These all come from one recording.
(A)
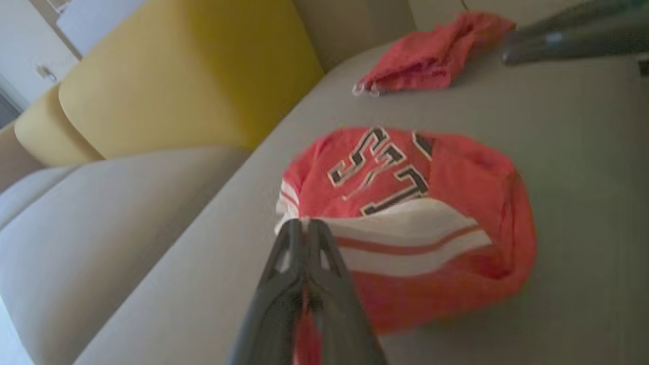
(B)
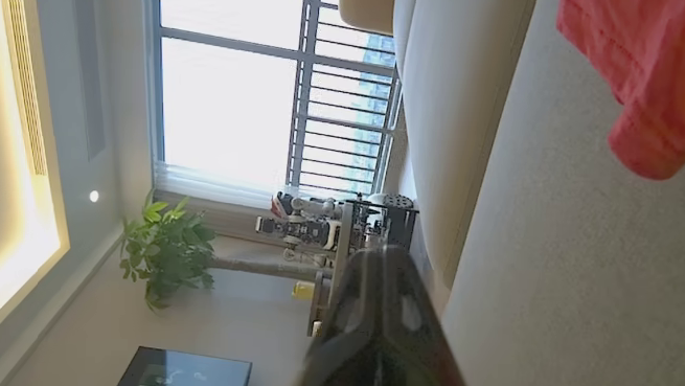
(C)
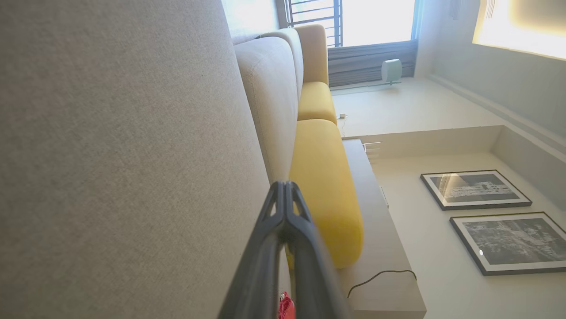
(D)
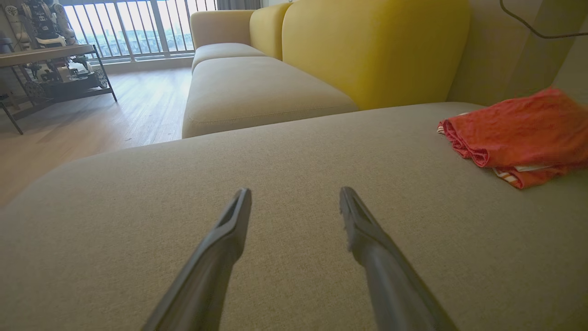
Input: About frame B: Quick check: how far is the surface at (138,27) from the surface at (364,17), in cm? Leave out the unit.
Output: 188.0
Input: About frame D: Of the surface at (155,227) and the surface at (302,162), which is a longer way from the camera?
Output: surface at (302,162)
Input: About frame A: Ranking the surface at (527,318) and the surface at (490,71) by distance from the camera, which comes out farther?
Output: surface at (490,71)
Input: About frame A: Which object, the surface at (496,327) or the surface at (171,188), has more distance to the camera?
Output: surface at (171,188)
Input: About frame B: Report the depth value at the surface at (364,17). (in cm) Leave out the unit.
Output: 295.0
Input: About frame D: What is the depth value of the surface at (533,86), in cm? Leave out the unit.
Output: 62.3
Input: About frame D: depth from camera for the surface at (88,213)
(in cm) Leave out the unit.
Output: 25.8
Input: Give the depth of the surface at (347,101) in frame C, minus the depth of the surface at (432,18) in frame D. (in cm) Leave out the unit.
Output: 230.9
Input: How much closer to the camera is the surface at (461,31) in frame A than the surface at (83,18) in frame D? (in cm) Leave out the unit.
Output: 234.0
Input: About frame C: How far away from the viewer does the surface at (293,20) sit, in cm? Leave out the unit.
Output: 341.4
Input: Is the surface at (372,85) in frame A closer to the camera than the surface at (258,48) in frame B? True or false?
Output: true
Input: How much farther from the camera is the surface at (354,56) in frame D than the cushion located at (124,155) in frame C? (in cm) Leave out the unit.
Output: 63.9
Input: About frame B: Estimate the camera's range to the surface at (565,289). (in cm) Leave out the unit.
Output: 24.4
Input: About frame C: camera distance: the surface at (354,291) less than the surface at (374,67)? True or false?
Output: true
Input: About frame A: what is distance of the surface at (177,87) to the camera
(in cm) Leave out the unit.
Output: 78.9
